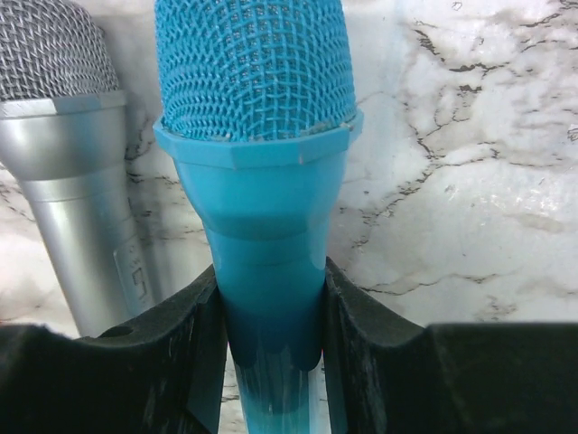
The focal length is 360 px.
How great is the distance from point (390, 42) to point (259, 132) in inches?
2.83

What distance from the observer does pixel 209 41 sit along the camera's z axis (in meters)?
0.071

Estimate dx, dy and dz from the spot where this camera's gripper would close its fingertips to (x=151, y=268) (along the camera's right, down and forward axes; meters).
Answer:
(-0.062, 0.005, 0.024)

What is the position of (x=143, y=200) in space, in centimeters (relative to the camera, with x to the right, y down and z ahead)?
(-6.8, -0.9, 16.1)

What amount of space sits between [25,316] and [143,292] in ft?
0.350

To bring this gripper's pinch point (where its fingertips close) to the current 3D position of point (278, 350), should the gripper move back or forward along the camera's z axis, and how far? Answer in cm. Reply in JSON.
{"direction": "back", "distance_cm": 3.7}

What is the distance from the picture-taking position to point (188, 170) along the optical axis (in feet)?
0.271

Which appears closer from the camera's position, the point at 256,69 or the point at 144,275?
the point at 256,69

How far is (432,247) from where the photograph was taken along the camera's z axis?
0.139m

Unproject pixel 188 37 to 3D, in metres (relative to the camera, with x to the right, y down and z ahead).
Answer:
(-0.021, -0.038, 0.073)

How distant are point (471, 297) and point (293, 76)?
0.388ft

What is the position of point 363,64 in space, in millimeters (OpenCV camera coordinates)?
(25, -53, 122)

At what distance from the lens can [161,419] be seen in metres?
0.065

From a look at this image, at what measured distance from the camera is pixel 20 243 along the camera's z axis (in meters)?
0.188

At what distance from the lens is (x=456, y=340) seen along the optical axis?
33 millimetres

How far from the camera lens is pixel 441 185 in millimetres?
130

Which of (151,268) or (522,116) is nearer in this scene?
(522,116)

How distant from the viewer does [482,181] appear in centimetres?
12.7

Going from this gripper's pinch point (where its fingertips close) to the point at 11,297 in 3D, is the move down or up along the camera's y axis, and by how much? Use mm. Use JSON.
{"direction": "down", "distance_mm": 26}

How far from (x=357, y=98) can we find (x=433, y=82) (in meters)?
0.026

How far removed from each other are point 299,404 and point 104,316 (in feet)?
0.288

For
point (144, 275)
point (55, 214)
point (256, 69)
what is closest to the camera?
point (256, 69)

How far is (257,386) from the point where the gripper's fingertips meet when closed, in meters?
0.047

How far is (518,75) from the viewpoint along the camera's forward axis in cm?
11.3

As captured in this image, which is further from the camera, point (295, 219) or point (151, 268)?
point (151, 268)

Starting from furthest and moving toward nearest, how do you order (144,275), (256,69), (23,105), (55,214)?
(144,275) → (55,214) → (23,105) → (256,69)

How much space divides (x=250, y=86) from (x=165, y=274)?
0.416ft
